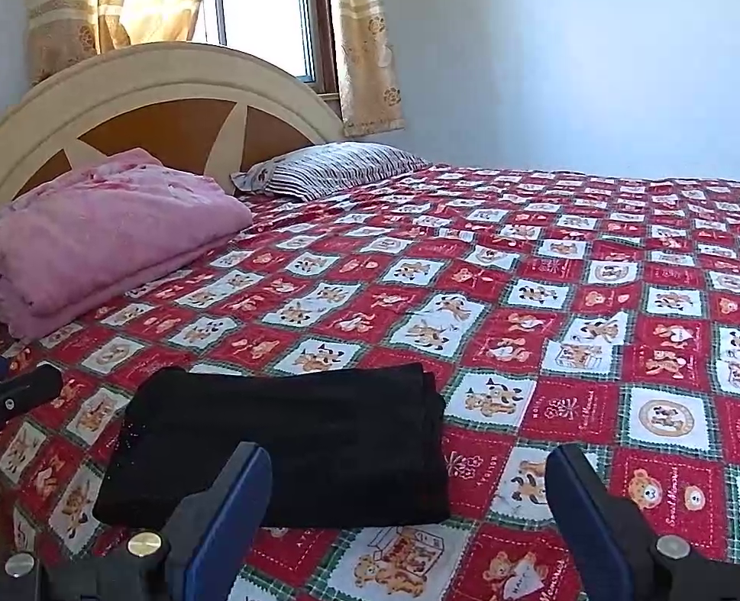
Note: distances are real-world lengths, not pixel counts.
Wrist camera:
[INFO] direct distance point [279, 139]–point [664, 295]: 144 centimetres.
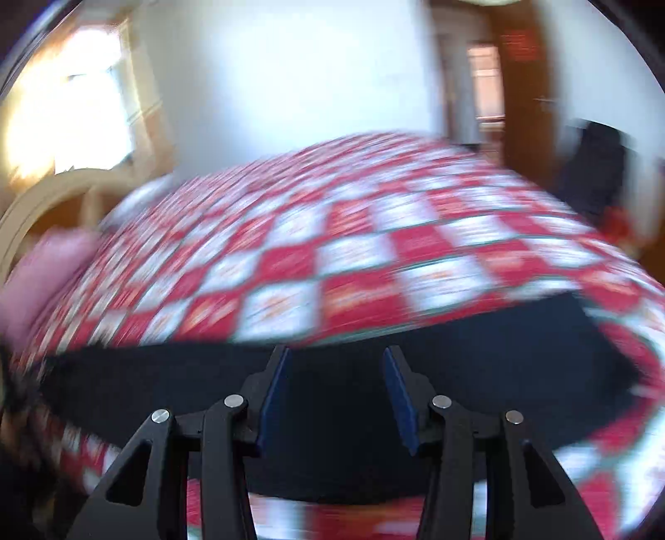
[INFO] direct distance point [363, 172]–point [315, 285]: 49 centimetres.
